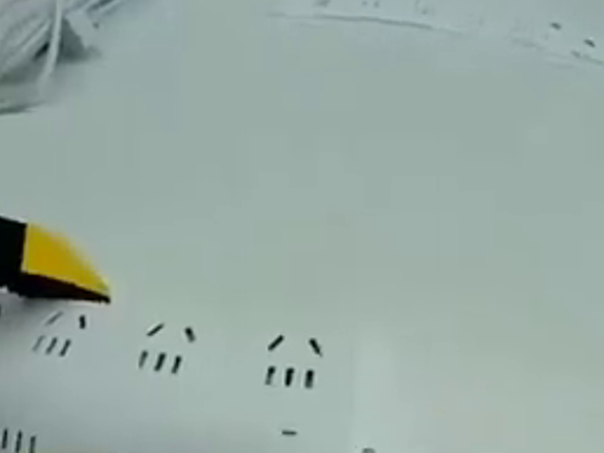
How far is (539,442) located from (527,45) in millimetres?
290

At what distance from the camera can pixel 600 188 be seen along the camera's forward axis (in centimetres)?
23.9

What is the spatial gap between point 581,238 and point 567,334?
0.057m

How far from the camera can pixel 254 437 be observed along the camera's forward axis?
0.508ft

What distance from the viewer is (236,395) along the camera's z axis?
0.165 metres

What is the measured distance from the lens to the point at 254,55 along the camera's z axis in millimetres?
334

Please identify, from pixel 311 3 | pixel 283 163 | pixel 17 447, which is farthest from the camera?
pixel 311 3

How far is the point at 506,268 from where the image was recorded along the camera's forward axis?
0.211 m

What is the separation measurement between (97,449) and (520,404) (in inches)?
6.16

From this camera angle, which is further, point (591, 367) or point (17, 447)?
point (591, 367)

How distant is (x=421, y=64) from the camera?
1.037ft

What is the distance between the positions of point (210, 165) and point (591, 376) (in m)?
0.214

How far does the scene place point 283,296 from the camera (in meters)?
0.208

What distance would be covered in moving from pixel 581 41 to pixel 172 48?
0.328m

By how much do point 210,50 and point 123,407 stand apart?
270 mm

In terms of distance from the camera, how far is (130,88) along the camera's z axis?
0.323 m

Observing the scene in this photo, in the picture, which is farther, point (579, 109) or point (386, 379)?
point (579, 109)

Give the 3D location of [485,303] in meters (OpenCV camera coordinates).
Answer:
(0.078, 0.032, 0.199)

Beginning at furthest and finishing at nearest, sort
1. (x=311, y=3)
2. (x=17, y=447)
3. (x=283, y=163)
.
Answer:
(x=311, y=3) > (x=283, y=163) > (x=17, y=447)

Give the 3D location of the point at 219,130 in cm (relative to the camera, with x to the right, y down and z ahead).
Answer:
(-4.7, -5.6, 28.2)

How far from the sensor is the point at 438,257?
0.217 metres

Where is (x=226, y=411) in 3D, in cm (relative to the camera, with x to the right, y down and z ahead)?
(-2.5, 6.4, 16.0)

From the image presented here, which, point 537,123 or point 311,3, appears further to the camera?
point 311,3
